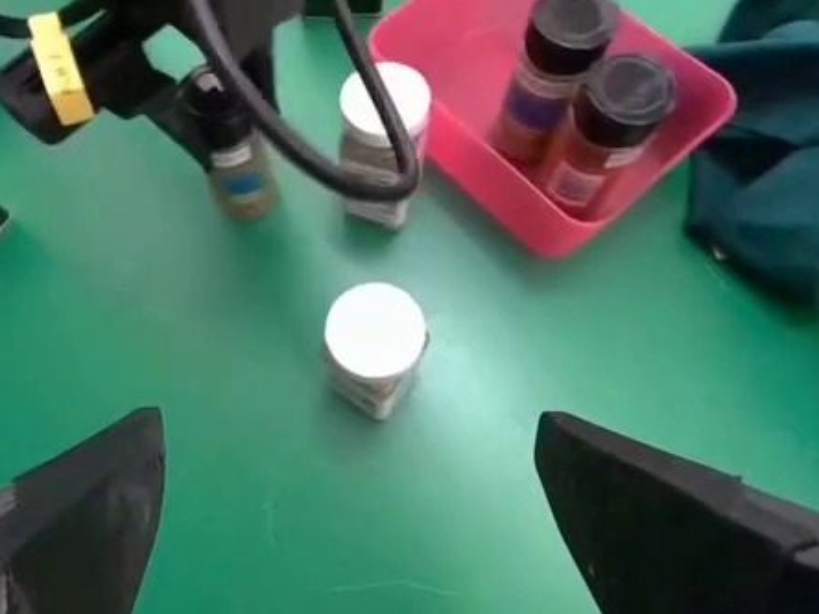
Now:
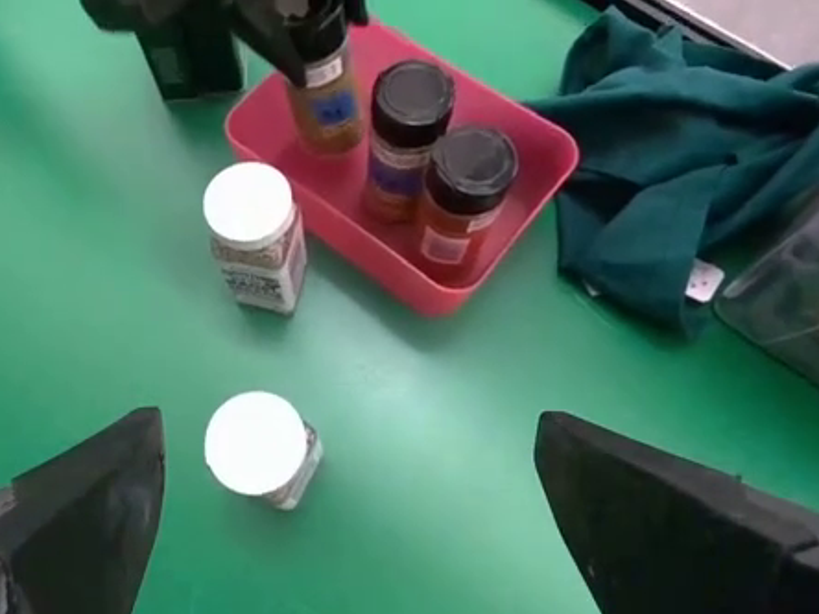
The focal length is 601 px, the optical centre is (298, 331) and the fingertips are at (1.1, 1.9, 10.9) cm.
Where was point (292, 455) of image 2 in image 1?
[407, 351]
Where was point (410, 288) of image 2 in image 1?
[529, 221]
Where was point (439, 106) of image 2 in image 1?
[599, 33]
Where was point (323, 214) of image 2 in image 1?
[453, 135]
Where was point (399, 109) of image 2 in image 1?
[557, 31]
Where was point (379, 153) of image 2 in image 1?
[524, 80]
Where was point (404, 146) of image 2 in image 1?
[553, 73]
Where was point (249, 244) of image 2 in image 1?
[381, 139]
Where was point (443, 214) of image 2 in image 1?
[584, 145]
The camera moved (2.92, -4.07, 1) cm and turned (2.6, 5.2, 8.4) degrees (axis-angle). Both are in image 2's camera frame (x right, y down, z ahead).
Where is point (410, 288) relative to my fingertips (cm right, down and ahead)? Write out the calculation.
Same point in image 1: (529, 221)
Lens distortion: small
Without the rotation = (529, 221) rotated by (-2.6, -5.2, -8.4) degrees = (451, 224)
Disparity in y = 224 − 288 = -64 px
Pixels from centre = 224 − 331 = -107 px
Depth = (focal length × move down − pixels from centre × move ahead) / disparity = (601 × (-4.07) − (-107) × 1) / (-64) = (-2446.07 − (-107)) / (-64) = -2339.07 / (-64) = 36.5 cm
Right of the camera = (x − centre x) × depth / focal length = (410 − 298) × 36.5 / 601 = 6.8 cm
Down from the camera = (y − centre y) × depth / focal length = (288 − 331) × 36.5 / 601 = -2.6 cm
From the fingertips = (right, down, depth) − fingertips = (6.8, -2.6, 36.5) − (1.1, 1.9, 10.9) = (5.7, -4.5, 25.6) cm
Between the fingers? no
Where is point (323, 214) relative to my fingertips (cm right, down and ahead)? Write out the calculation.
Same point in image 1: (453, 135)
Lens distortion: small
Without the rotation = (453, 135) rotated by (-2.6, -5.2, -8.4) degrees = (367, 152)
Disparity in y = 152 − 214 = -62 px
Pixels from centre = 152 − 331 = -179 px
Depth = (focal length × move down − pixels from centre × move ahead) / disparity = (601 × (-4.07) − (-179) × 1) / (-62) = (-2446.07 − (-179)) / (-62) = -2267.07 / (-62) = 36.6 cm
Right of the camera = (x − centre x) × depth / focal length = (323 − 298) × 36.6 / 601 = 1.5 cm
Down from the camera = (y − centre y) × depth / focal length = (214 − 331) × 36.6 / 601 = -7.1 cm
From the fingertips = (right, down, depth) − fingertips = (1.5, -7.1, 36.6) − (1.1, 1.9, 10.9) = (0.4, -9.0, 25.7) cm
Between the fingers? no
